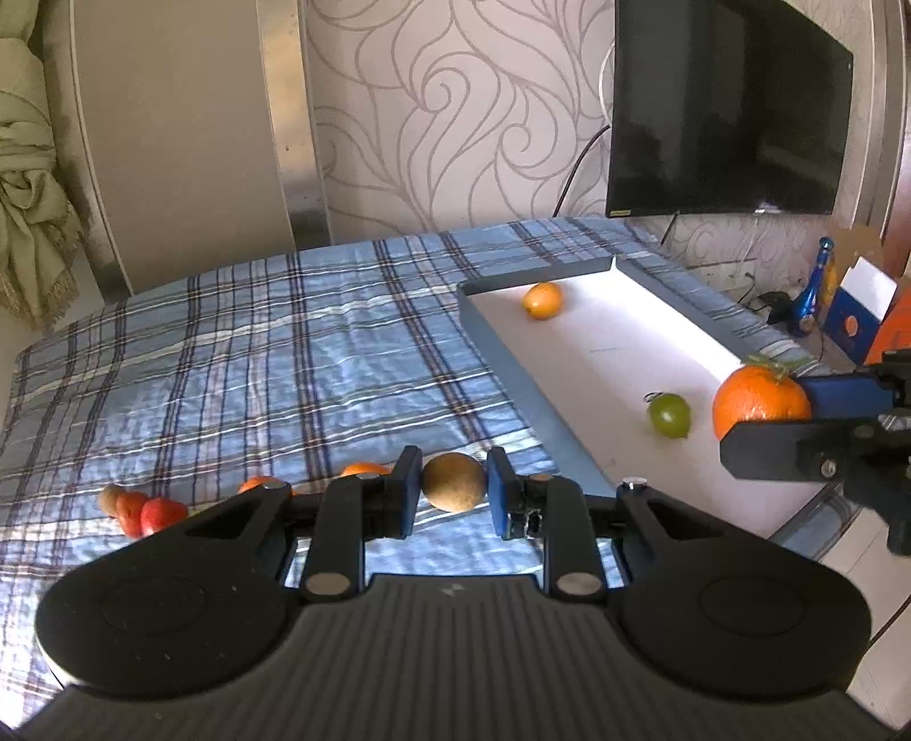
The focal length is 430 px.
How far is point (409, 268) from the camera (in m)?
0.481
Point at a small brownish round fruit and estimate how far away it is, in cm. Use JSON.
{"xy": [454, 482], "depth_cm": 13.4}
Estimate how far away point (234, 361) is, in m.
0.357
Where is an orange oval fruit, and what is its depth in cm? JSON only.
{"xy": [542, 302], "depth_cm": 36.6}
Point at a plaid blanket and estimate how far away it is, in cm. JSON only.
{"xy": [299, 366], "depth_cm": 34.6}
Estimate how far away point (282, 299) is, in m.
0.434
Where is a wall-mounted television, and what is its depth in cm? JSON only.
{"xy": [732, 96], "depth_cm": 56.8}
